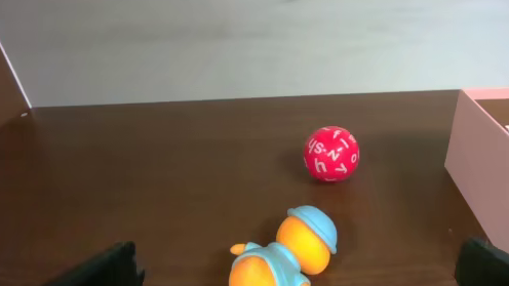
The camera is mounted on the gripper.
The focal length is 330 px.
Tell me the width of the red ball near x=330, y=154 in the real world.
about 6.3 cm
Check which of the red ball near x=330, y=154 and the blue hat near x=316, y=225 is farther from the camera.
the red ball
